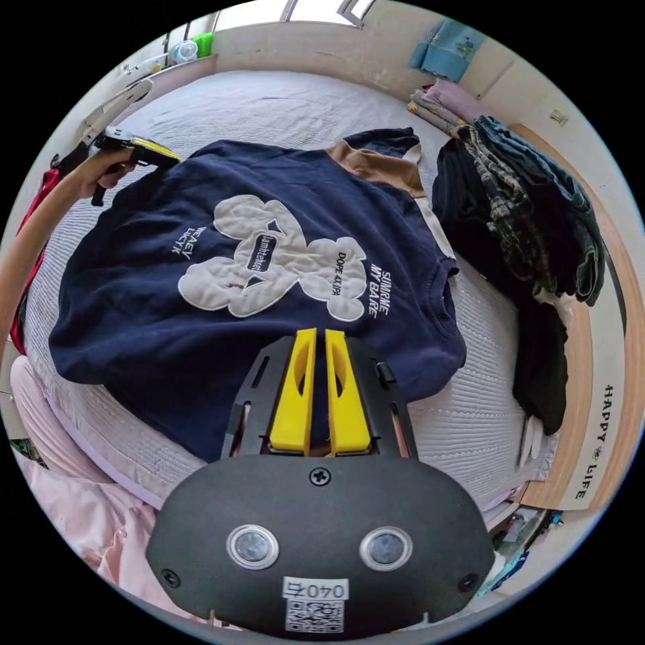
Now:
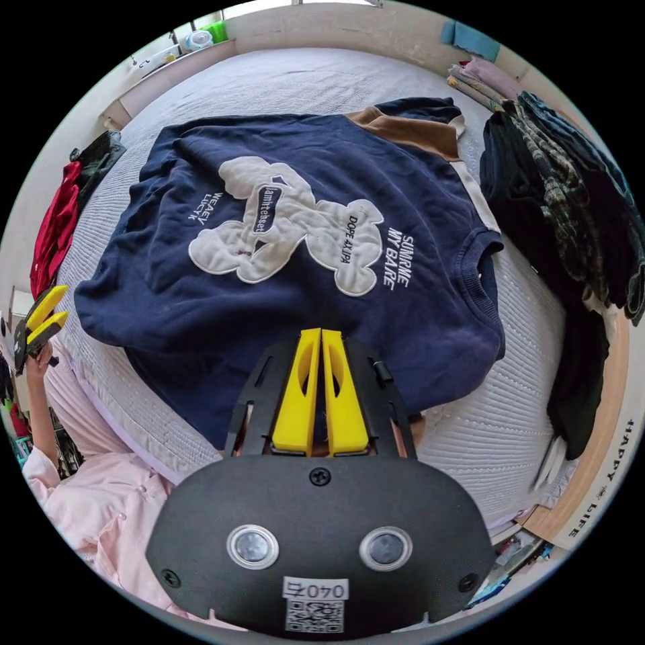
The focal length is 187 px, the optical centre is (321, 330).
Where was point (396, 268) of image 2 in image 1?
[378, 299]
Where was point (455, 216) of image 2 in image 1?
[422, 247]
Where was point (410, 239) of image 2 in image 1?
[388, 274]
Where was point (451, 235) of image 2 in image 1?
[420, 265]
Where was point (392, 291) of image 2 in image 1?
[375, 319]
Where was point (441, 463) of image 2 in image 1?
[426, 450]
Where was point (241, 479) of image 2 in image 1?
on the gripper
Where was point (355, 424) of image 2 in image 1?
on the gripper
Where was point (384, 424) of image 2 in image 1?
on the gripper
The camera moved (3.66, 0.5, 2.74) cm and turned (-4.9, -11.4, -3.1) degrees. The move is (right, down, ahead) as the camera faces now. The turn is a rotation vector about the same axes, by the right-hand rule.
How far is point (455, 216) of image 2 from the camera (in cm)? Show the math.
In image 1: (422, 247)
Lens distortion: too large to triangulate
Depth ≈ 15.4 cm
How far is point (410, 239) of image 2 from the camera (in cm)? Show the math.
In image 1: (388, 274)
Lens distortion: too large to triangulate
Depth ≈ 15.4 cm
